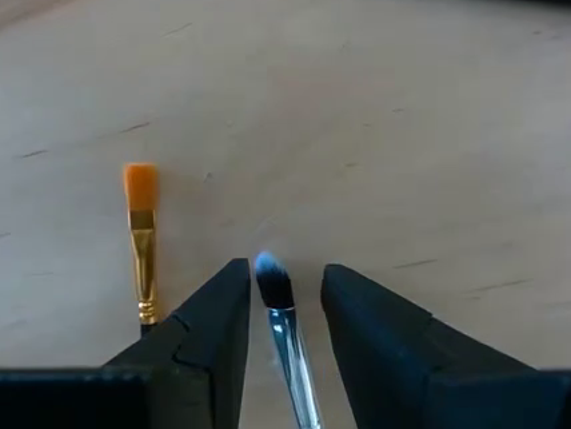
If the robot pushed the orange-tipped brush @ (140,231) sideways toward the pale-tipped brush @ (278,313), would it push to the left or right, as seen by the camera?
right
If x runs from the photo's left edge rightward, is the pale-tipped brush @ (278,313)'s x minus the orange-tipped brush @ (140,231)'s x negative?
no
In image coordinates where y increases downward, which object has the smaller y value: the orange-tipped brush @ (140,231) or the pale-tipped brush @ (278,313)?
the orange-tipped brush
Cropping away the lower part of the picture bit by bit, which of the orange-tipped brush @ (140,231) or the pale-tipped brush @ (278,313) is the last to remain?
the orange-tipped brush
